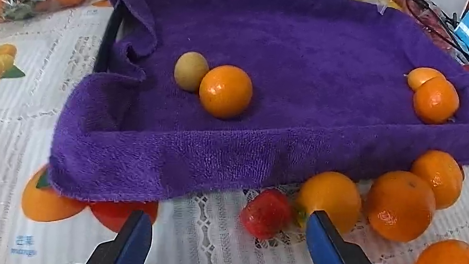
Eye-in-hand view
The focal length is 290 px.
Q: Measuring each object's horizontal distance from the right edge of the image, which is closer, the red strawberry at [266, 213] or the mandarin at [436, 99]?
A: the mandarin
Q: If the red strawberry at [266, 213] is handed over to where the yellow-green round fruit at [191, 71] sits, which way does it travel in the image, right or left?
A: left
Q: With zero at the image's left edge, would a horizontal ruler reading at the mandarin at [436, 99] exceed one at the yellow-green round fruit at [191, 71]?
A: yes
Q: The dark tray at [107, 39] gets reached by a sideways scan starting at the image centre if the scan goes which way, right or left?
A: left
